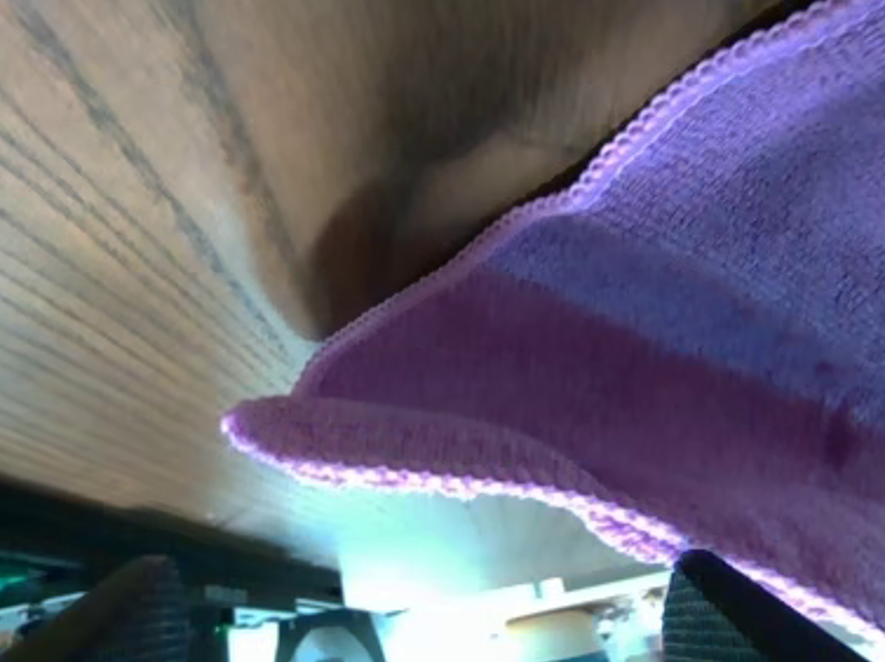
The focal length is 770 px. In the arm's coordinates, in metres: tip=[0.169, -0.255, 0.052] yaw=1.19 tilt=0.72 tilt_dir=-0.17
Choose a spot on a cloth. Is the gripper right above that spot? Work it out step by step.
Cloth: at (710, 357)
Where the gripper would land: (336, 175)
Gap right in the picture ≈ 0.078 m
Gap up in the picture ≈ -0.059 m
Picture right, in the arm's axes = (cos(yaw), sin(yaw)) = (cos(1.19), sin(1.19)) = (0.372, 0.928)
Picture up, in the arm's axes = (-sin(yaw), cos(yaw)) = (-0.928, 0.372)
Move = gap right · picture right + gap up · picture up = 0.078 · (0.372, 0.928) + (-0.059) · (-0.928, 0.372) = (0.084, 0.050) m
Target = tip + move = (0.169, -0.255) + (0.084, 0.050) = (0.253, -0.205) m
Length of the move = √(0.084² + 0.050²) = 0.098 m
Lined up (within 0.02 m)? 0.098 ≥ 0.02, so no
